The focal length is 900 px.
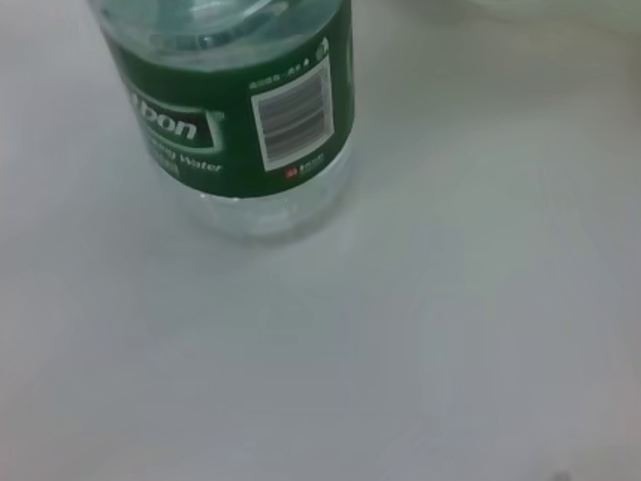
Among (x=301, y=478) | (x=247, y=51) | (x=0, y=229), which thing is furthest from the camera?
(x=0, y=229)

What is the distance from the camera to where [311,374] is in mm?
240

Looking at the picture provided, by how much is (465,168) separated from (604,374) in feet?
0.236

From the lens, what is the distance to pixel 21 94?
0.288 m

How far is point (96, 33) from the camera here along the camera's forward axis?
299 millimetres

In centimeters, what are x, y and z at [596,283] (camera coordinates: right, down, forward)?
(7.6, 1.2, 24.9)

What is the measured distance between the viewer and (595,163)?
26.8 cm

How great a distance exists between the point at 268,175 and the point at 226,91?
0.113 ft

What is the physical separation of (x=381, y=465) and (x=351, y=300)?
45mm

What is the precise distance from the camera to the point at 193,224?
0.263 m

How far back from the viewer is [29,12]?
30.5 centimetres

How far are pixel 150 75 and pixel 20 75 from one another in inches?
4.47

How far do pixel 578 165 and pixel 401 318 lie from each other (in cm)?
7.4

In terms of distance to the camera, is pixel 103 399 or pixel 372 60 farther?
pixel 372 60

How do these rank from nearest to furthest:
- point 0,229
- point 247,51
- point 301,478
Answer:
point 247,51 → point 301,478 → point 0,229

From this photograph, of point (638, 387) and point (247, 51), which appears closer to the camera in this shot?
point (247, 51)

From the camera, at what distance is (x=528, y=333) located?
0.797 feet

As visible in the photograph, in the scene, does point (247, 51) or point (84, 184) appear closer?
point (247, 51)

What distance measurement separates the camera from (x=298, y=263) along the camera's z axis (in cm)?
25.6

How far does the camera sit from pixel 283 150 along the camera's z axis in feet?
0.718

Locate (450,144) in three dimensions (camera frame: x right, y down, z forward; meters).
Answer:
(0.040, -0.029, 0.273)

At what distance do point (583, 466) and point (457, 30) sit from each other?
144mm

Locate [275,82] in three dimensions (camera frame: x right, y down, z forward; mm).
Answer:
(-10, -35, 197)
